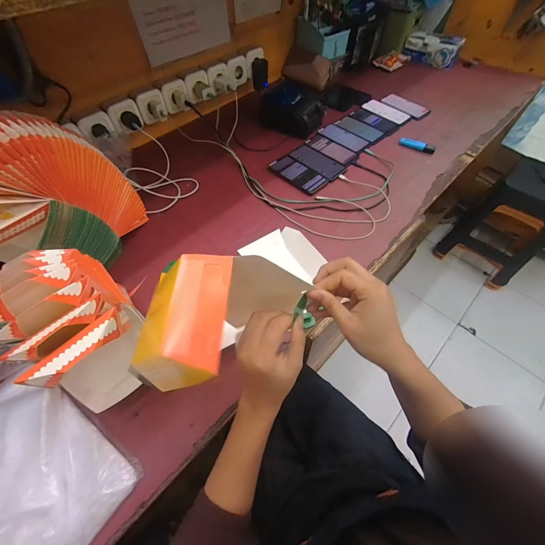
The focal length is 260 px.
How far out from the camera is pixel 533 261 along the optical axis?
1.55 meters

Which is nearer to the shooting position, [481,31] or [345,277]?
[345,277]

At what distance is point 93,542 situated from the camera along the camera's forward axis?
14.32 inches

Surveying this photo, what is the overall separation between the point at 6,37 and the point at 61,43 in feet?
0.33

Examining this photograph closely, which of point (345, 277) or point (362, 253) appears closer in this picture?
point (345, 277)

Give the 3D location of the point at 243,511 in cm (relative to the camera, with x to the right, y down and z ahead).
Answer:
(-3.1, 25.7, 28.8)

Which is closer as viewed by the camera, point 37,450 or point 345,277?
point 345,277

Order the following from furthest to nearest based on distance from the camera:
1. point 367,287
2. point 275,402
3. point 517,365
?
point 517,365 → point 275,402 → point 367,287

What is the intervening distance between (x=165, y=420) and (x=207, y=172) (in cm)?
63.6

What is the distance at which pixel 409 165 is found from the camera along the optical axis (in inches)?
29.94

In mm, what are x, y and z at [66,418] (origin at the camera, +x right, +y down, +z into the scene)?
(-331, 234, 422)

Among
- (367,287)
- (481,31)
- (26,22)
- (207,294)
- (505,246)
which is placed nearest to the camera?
(207,294)

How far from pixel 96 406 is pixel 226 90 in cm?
91.7

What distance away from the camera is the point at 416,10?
1.10 m

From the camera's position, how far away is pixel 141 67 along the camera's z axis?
2.387 feet

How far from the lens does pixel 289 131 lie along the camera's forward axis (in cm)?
84.5

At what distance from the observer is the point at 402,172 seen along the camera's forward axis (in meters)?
0.74

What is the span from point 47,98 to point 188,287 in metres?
0.75

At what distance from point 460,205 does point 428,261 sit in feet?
1.35

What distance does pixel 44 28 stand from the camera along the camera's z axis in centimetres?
55.9

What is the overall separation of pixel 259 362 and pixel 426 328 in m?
1.42

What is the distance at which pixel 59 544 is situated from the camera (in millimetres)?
342

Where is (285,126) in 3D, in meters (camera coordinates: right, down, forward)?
(0.042, -0.476, 0.839)
